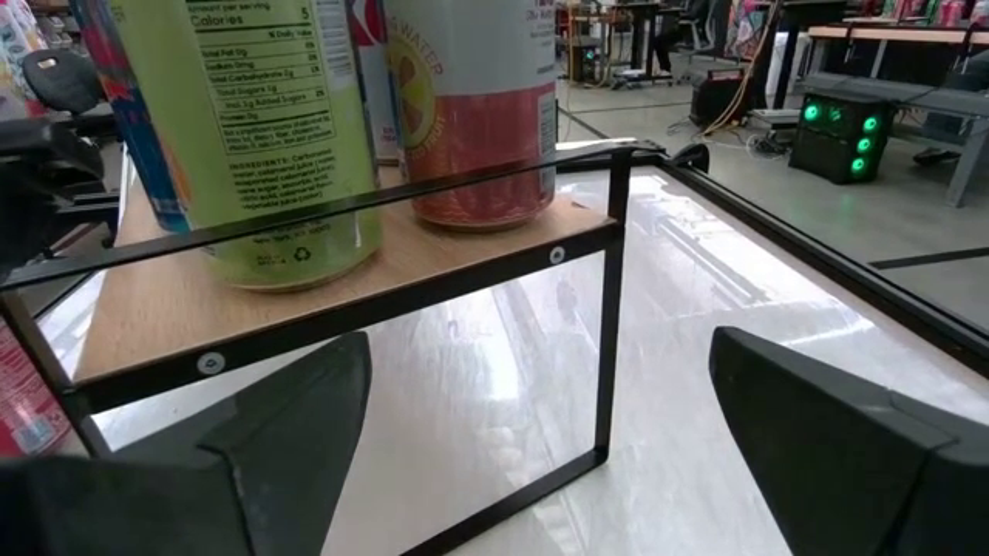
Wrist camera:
Along the hand's own axes, what displacement gets it to the white-and-red can located at (472,61), in meters? Answer in JSON. Count left and up and forward as positive.

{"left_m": 0.018, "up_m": 0.065, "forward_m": 0.094}

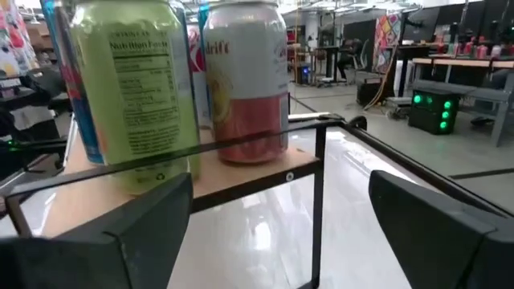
Along the hand's own axes, what displacement gets it to the green can located at (127,32), in meters? Answer in JSON. Use signs: + is left and up and forward.

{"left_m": 0.080, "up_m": 0.063, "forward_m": 0.055}

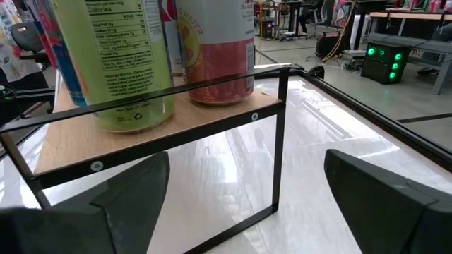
Along the hand's own axes, what displacement gets it to the green can located at (111,30), in meters? Answer in JSON. Count left and up and forward as positive.

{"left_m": 0.080, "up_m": 0.062, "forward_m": 0.055}

